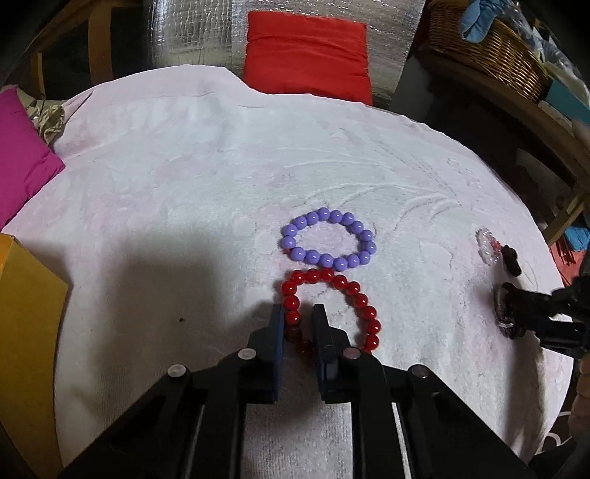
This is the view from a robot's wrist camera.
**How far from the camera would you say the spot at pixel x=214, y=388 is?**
6.0 cm

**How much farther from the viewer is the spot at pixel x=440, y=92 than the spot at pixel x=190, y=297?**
53.7 cm

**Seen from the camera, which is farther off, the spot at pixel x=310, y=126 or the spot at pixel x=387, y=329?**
The spot at pixel x=310, y=126

